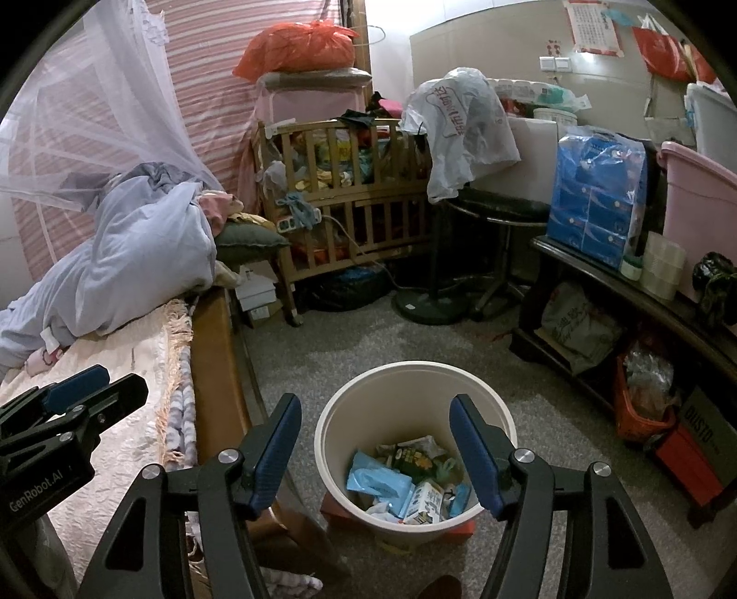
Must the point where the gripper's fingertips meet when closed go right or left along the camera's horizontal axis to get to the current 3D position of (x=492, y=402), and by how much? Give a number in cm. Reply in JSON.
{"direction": "right", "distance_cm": 17.2}

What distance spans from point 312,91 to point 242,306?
1012 millimetres

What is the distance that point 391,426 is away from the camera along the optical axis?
48.2 centimetres

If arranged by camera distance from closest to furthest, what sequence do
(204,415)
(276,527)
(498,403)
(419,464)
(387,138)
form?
(276,527)
(204,415)
(498,403)
(419,464)
(387,138)

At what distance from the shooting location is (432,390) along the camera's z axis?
0.445 m

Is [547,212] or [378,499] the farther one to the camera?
[547,212]

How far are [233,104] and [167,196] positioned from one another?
3.814 ft

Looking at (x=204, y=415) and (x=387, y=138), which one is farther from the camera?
(x=387, y=138)

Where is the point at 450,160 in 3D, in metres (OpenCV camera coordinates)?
(0.263, -0.540, 0.791)

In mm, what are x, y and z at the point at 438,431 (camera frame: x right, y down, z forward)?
(124, 194, 486)

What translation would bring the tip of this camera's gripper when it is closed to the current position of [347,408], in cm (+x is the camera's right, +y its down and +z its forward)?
(-3.4, 8.5, 27.7)

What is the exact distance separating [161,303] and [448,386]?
53.3 cm

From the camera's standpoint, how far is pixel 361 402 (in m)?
0.424

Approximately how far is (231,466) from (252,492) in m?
0.010

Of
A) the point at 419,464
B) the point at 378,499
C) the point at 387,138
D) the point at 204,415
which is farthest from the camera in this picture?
the point at 387,138

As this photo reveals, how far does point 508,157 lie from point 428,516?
1034 mm

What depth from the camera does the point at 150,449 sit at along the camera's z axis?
215 millimetres

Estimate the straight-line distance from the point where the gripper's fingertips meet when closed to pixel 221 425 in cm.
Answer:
21.6

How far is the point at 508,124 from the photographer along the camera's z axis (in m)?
0.687

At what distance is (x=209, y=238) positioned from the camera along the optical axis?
445 millimetres

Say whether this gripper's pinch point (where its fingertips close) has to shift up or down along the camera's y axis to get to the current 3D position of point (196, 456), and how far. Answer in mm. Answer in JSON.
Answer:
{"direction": "down", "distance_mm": 85}

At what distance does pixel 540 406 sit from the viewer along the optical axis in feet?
2.412

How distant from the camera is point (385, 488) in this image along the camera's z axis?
399mm

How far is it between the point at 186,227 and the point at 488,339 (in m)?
1.016

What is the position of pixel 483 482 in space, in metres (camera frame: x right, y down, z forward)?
(0.036, 0.050, 0.076)

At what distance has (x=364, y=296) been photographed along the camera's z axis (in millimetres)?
1234
